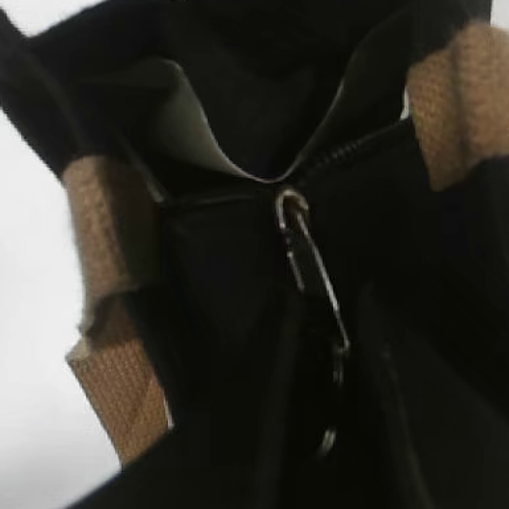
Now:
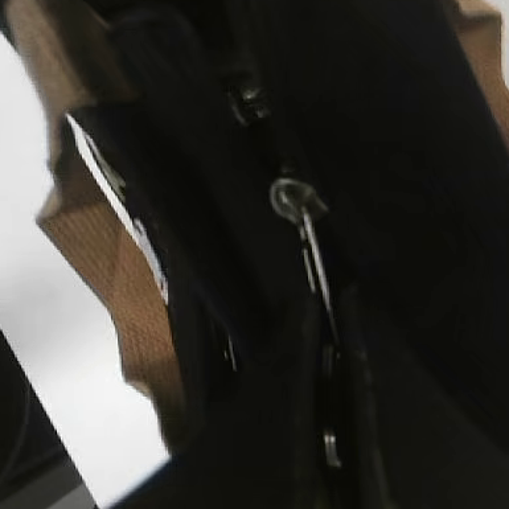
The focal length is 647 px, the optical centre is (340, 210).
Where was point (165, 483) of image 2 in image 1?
on the gripper
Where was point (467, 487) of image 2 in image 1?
on the gripper
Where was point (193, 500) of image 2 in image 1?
on the gripper
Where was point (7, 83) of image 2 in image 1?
[55, 221]
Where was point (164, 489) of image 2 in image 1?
on the gripper
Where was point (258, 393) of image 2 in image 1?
on the gripper
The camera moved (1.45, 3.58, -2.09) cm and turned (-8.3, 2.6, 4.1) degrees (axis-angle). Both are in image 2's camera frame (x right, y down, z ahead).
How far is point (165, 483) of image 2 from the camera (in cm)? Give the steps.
Match in image 1: it moves with the camera, so can't triangulate
Depth by eye ~ 6.5 cm
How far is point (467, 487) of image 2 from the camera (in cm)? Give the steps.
Match in image 1: it moves with the camera, so can't triangulate
Depth by eye ~ 6.4 cm
